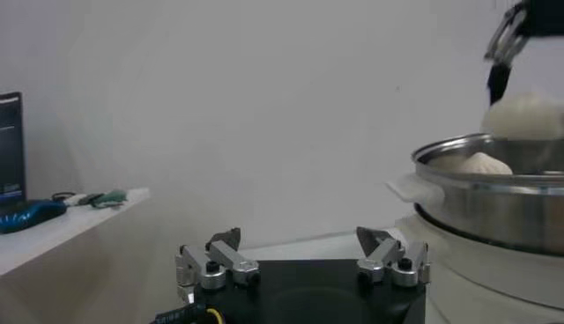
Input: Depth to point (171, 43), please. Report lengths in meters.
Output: Around 0.638 meters.
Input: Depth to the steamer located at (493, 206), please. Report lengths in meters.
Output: Around 0.270 meters.
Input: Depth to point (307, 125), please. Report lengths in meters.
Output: Around 0.660 meters.
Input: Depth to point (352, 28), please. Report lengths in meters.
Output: Around 0.614 meters.
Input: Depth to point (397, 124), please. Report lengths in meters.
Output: Around 0.651 meters.
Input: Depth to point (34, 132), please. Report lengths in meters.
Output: Around 0.693 meters.
